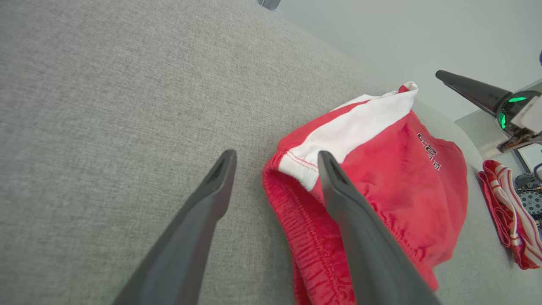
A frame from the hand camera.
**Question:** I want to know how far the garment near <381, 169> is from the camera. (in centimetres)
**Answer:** 20.3 centimetres

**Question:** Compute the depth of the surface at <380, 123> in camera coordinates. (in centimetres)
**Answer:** 22.2 centimetres

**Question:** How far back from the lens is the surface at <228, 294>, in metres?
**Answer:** 0.108 metres

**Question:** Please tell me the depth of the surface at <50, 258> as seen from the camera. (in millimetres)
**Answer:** 81 millimetres

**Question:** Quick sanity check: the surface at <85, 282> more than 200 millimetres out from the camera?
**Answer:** No

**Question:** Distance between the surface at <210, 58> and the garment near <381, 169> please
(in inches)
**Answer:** 7.4 inches

